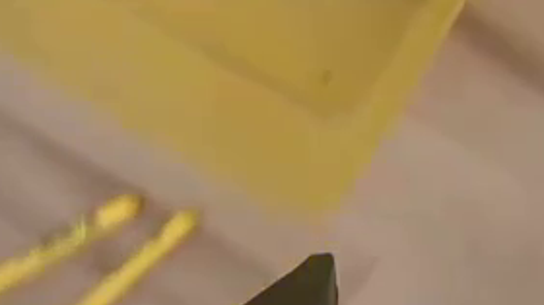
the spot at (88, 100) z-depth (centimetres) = 27.7
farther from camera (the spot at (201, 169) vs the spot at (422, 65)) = spot at (201, 169)
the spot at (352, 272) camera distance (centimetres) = 27.2
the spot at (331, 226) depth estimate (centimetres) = 26.7
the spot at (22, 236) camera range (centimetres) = 30.9
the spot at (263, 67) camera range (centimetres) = 25.2
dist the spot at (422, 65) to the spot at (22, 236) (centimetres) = 19.7
